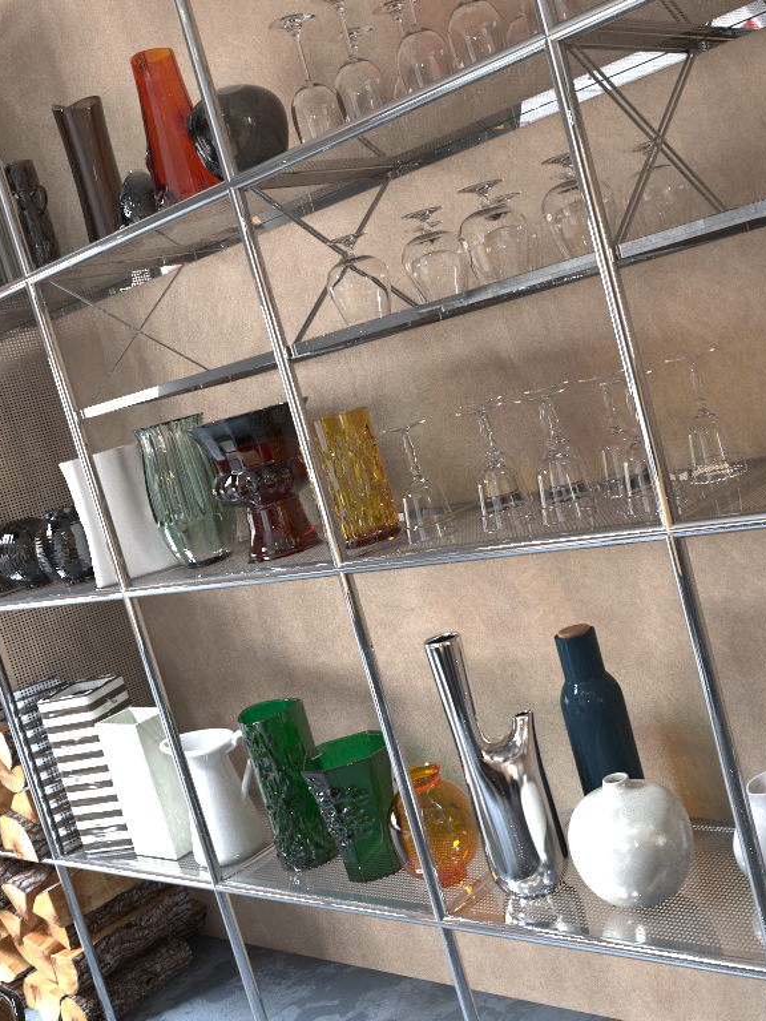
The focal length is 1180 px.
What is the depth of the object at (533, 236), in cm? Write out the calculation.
Edge pixels: (504, 192), (543, 266)
Real size ≈ 12.2 cm
Size in the image = √((543 − 504)² + (266 − 192)²) = 84 px
Distance from the camera = focal length × real size ÷ size in the image = 1180 × 12.2 ÷ 84 = 171.4 cm
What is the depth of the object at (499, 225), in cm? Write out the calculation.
Edge pixels: (478, 183), (507, 278)
Real size ≈ 12.8 cm
Size in the image = √((507 − 478)² + (278 − 183)²) = 99 px
Distance from the camera = focal length × real size ÷ size in the image = 1180 × 12.8 ÷ 99 = 152.6 cm
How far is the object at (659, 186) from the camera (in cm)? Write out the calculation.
Edge pixels: (647, 141), (647, 235)
Real size ≈ 12.3 cm
Size in the image = 235 − 141 = 94 px
Distance from the camera = focal length × real size ÷ size in the image = 1180 × 12.3 ÷ 94 = 154.4 cm
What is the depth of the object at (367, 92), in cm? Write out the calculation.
Edge pixels: (345, 31), (383, 156)
Real size ≈ 19.8 cm
Size in the image = √((383 − 345)² + (156 − 31)²) = 131 px
Distance from the camera = focal length × real size ÷ size in the image = 1180 × 19.8 ÷ 131 = 178.4 cm
